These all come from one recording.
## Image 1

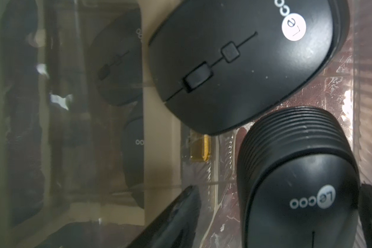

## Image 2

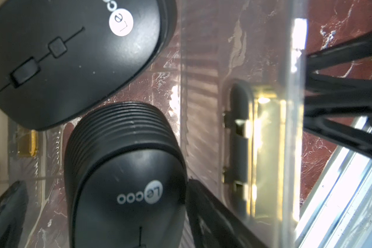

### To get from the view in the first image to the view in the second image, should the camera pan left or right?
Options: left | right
right

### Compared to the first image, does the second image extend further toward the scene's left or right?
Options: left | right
right

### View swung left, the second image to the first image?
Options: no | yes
yes

